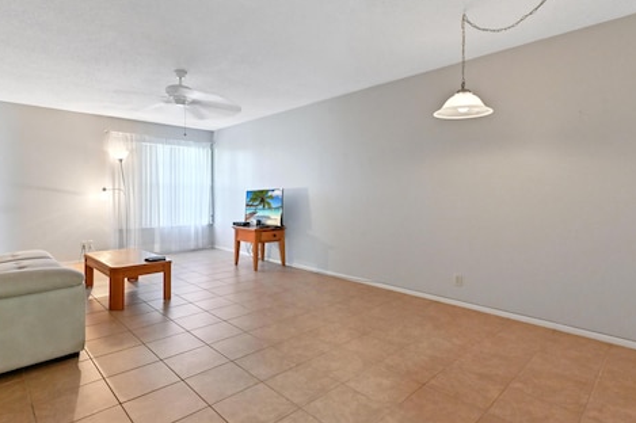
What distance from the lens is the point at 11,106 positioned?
4.95m

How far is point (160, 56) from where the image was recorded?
3270 mm

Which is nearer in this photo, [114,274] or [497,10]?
[497,10]

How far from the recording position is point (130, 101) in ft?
15.8

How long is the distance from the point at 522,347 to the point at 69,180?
6538 mm

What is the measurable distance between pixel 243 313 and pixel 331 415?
1.70m

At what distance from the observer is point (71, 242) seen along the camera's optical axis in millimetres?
5624

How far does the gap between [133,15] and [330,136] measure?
293 cm

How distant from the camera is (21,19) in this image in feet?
8.31

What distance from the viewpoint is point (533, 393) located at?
2203mm

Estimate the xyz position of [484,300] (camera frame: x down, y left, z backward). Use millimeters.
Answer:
(866, -1647, -3535)

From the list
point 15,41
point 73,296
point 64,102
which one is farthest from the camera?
point 64,102

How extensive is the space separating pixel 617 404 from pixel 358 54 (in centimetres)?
323

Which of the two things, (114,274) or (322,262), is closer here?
(114,274)

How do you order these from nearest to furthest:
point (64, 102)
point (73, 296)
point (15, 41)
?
point (73, 296) → point (15, 41) → point (64, 102)

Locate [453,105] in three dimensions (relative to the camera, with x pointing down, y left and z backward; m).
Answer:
(-0.77, -0.97, -2.46)

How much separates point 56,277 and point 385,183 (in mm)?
3392

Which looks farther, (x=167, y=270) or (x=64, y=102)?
(x=64, y=102)

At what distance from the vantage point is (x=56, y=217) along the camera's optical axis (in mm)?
5462

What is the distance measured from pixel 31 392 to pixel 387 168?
12.3ft

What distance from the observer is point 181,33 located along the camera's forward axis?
2800 millimetres

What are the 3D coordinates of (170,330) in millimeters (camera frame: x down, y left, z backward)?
(1027, 1302, -3031)

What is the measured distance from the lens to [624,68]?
270 centimetres
